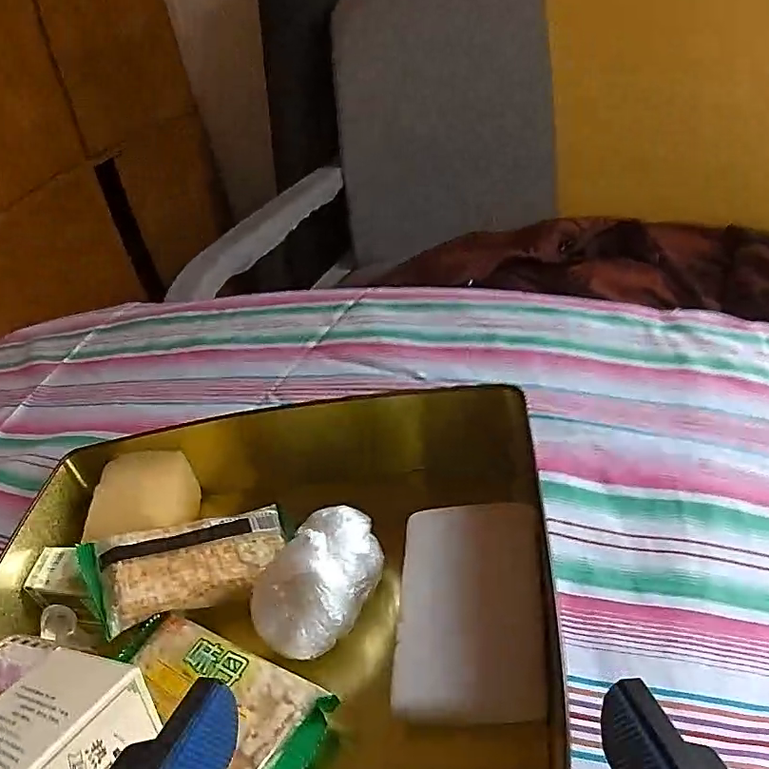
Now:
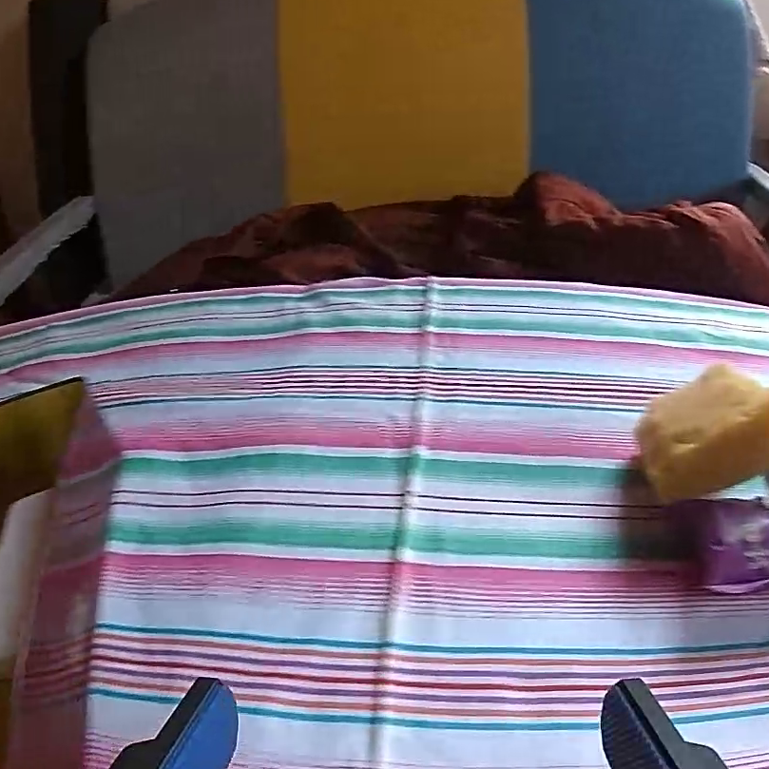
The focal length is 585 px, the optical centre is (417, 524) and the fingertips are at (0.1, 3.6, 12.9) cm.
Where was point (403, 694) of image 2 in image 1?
out of view
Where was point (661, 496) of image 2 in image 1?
out of view
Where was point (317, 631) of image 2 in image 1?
out of view
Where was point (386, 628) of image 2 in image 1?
out of view
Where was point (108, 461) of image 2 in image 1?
[531, 483]
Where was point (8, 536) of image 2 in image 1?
[416, 557]
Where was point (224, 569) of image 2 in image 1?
[686, 627]
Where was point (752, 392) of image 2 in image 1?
out of view
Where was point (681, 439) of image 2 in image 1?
out of view
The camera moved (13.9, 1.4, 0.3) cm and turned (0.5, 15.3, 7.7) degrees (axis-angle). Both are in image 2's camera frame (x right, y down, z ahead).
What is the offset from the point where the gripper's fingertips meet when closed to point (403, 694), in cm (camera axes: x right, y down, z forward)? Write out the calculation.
In image 1: out of view, so can't triangulate
Estimated depth: about 20.6 cm
Right of the camera = (x - centre x) * depth / focal length = (403 - 417) * 20.6 / 585 = -0.5 cm
Down from the camera = (y - centre y) * depth / focal length = (694 - 524) * 20.6 / 585 = 6.0 cm
Offset = (right, down, depth) - fingertips = (-0.5, 6.0, 20.6) - (0.1, 3.6, 12.9) = (-0.6, 2.4, 7.7) cm
Between the fingers? no
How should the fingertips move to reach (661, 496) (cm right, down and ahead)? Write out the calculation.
In image 1: out of view, so can't triangulate
Estimated depth: about 24.2 cm
Right of the camera: about 10.7 cm
Down from the camera: about -1.2 cm
Offset = (right, down, depth) - fingertips = (10.7, -1.2, 24.2) - (0.1, 3.6, 12.9) = (10.6, -4.8, 11.3) cm
Between the fingers? no
